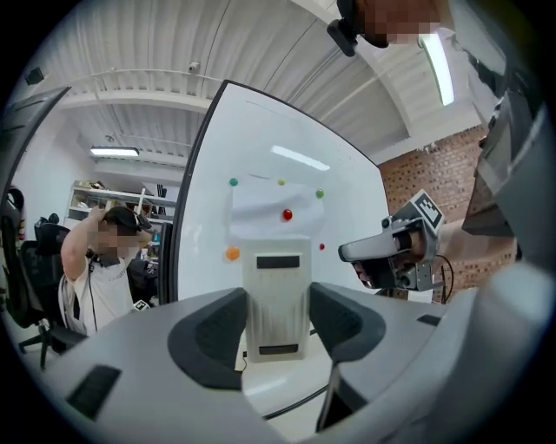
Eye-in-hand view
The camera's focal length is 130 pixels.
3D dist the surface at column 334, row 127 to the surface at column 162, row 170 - 11.5 ft
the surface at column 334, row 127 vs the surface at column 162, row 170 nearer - the surface at column 334, row 127
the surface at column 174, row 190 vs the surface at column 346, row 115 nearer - the surface at column 346, row 115
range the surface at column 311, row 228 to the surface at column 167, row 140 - 9.4 ft
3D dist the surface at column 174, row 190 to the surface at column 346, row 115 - 14.3 ft
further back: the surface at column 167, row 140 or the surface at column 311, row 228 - the surface at column 167, row 140
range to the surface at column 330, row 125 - 5.6 ft
